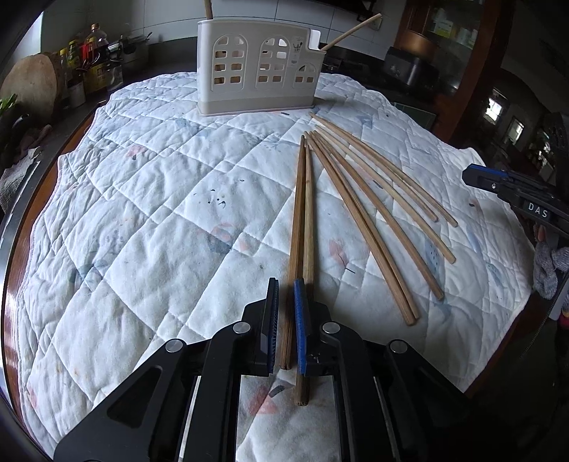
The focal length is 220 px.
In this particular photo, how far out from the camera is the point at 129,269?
0.400ft

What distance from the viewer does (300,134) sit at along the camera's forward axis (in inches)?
10.33

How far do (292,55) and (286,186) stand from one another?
213 millimetres

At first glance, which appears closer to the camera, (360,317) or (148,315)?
(148,315)

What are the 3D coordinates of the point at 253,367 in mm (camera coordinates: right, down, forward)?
(-11, 45, 61)

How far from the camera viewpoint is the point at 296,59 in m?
0.25

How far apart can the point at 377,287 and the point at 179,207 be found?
0.536 ft

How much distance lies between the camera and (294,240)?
0.508ft

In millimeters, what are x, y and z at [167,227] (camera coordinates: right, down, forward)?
(-90, -2, 148)

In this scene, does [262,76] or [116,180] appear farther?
[262,76]

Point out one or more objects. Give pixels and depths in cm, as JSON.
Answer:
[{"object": "darkest chopstick", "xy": [297, 220], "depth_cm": 16.6}, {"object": "quilted cloth", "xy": [142, 213], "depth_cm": 15.2}, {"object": "cream utensil holder", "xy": [260, 68], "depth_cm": 23.7}]

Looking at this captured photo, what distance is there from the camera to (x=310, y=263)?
0.470 ft

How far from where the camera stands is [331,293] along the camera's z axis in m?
0.14

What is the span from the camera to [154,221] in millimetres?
149

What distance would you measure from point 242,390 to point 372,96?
651 mm

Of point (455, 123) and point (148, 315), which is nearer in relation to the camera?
point (148, 315)

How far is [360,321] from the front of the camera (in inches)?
4.99

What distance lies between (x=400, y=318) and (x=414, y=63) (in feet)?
4.00
